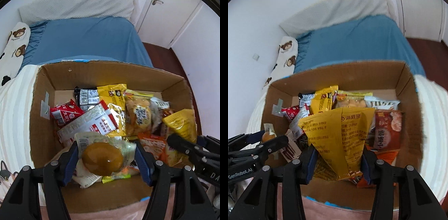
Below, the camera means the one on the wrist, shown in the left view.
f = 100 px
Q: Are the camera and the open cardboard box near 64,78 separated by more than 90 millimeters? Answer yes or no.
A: yes
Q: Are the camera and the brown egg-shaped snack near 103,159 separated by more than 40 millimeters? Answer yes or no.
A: yes
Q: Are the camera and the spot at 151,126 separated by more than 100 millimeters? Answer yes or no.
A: yes
